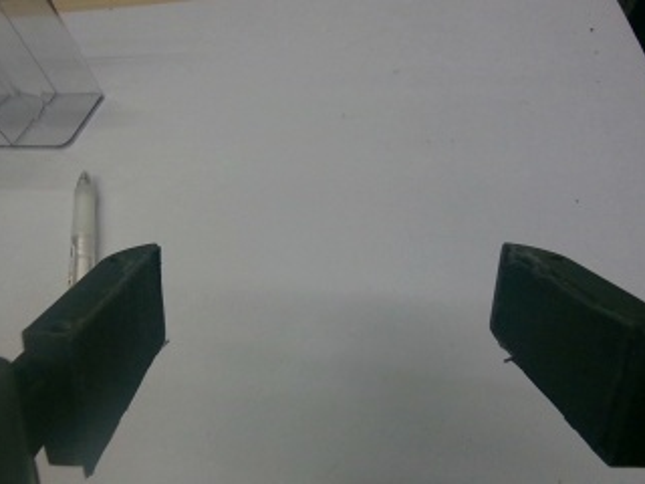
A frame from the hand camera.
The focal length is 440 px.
(1) Length of the straight line joining the point at x=259, y=220 and the pen at x=81, y=216?
A: 3.7 inches
B: 5.8 inches
Solution: A
(2) How far back from the lens is the pen at x=81, y=216?
A: 4.0 inches
B: 8.6 inches
Solution: B
(3) Is the point at x=142, y=190 more than 20 inches from where the picture was taken?
A: Yes
B: No
Solution: B
(4) Find the distance between the point at x=259, y=220 and the camera.
A: 8.6 inches
B: 5.0 inches
C: 25.2 inches
D: 14.7 inches
Solution: A
(5) Judge whether the point at x=174, y=214 lies more than 19 inches away from the camera.
A: No
B: Yes
Solution: A
(6) How far are the point at x=174, y=214 and the point at x=434, y=228 from each other?
A: 2.4 inches
B: 5.1 inches
C: 11.1 inches
D: 1.1 inches
Solution: B
(7) When you look at this picture and think about how far things are from the camera, which would you say is nearer, the point at x=127, y=281 or the point at x=19, y=198?
A: the point at x=19, y=198
B: the point at x=127, y=281
Solution: B
